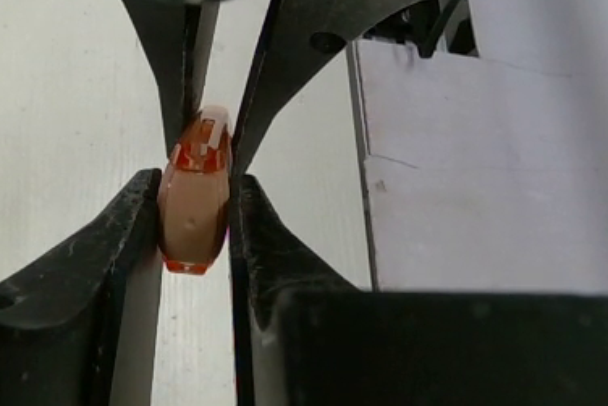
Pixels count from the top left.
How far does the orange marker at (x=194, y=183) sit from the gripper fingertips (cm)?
2.1 centimetres

